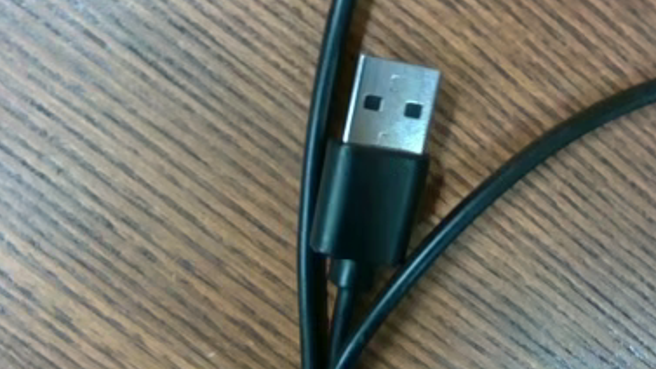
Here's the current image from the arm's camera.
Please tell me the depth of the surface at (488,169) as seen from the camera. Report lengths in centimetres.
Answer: 8.9
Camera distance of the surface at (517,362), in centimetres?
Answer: 9.4
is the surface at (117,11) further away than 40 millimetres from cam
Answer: yes
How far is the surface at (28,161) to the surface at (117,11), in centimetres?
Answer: 2.9
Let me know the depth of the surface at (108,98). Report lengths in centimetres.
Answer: 9.1
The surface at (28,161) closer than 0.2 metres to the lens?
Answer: yes
